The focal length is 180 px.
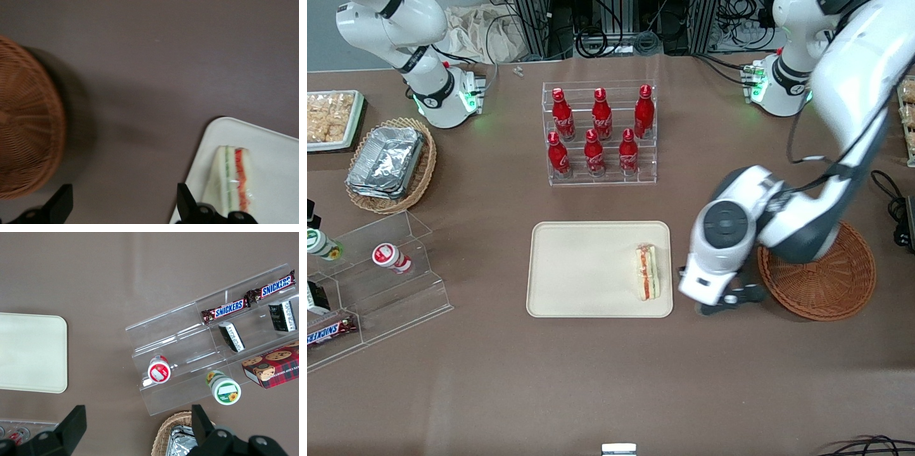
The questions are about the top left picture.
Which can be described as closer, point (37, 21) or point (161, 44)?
point (161, 44)

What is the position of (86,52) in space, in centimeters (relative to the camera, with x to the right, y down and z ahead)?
(-11.4, -11.1, 32.2)

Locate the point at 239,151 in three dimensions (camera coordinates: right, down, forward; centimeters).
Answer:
(15.2, 6.3, 31.0)

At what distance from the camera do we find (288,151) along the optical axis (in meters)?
0.302

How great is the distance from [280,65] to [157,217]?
0.351 meters

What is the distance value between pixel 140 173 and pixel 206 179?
0.401 feet

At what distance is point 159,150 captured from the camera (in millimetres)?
334

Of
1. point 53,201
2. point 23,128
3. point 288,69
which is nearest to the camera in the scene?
point 53,201

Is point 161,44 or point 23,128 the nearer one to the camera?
point 161,44

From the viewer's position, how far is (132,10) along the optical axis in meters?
0.301

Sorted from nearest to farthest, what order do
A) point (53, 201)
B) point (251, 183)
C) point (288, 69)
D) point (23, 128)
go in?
point (53, 201) < point (288, 69) < point (251, 183) < point (23, 128)

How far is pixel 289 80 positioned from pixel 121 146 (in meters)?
0.303

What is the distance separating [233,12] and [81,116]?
1.029ft

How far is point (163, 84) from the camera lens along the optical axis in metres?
0.314

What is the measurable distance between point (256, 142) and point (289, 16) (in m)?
0.202

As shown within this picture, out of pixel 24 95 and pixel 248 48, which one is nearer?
pixel 248 48

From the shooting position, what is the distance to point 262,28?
0.920 ft

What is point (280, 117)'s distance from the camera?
0.297m

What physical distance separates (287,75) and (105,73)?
30.1 centimetres

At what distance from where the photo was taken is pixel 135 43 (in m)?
0.309

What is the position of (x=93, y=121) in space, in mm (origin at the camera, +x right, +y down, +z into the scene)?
(-109, 14, 342)

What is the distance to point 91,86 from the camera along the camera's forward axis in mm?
331

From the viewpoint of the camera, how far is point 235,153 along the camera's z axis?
0.310 meters
